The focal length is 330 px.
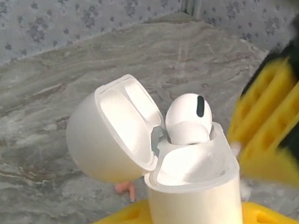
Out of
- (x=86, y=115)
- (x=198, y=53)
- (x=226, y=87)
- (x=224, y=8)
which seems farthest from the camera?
(x=224, y=8)

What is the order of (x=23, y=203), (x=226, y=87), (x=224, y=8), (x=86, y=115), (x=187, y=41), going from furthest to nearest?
(x=224, y=8)
(x=187, y=41)
(x=226, y=87)
(x=23, y=203)
(x=86, y=115)

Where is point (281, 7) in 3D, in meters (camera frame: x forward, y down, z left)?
(0.718, -0.244, -0.306)

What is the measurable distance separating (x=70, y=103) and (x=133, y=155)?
0.47 metres

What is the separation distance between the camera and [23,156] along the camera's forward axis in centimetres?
43.0

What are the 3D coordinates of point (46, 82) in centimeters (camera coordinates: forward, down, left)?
(56.0, -4.9, 16.6)

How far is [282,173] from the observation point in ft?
0.54

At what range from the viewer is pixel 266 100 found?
0.594 ft

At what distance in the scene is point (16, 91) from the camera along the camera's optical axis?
53.6cm

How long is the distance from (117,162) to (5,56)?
0.62m

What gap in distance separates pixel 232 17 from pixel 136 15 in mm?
251

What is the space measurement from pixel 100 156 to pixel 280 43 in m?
0.78

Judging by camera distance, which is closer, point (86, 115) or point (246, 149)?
point (86, 115)

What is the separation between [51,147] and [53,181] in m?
0.06

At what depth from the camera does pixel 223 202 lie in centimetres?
6.5

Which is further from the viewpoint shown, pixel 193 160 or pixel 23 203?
pixel 23 203

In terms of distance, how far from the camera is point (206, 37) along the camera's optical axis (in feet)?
2.44

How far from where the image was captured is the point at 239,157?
0.19 m

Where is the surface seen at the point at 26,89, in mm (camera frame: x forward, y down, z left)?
(543, -37, 193)

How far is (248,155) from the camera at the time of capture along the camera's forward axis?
0.18 m

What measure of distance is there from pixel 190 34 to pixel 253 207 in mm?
703

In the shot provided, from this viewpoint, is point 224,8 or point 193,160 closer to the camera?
point 193,160

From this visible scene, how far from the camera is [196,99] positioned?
0.336 feet
